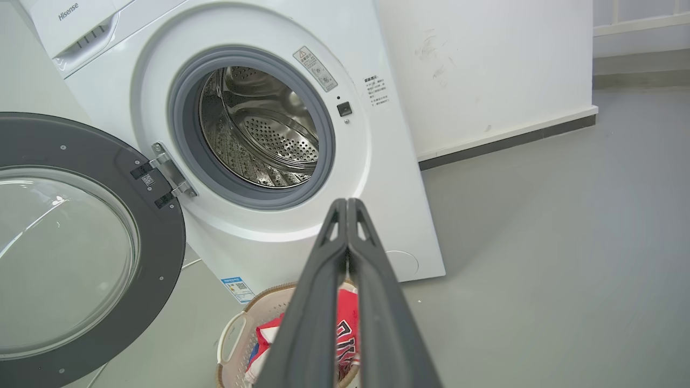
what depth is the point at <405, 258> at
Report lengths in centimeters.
~62.8 centimeters

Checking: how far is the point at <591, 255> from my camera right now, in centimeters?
~57.9 centimeters

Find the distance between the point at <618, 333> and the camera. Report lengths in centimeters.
~44.5 centimeters

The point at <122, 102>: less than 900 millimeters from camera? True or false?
True

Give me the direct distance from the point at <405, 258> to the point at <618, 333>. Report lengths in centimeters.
~40.3 centimeters

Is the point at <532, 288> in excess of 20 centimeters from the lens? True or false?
True

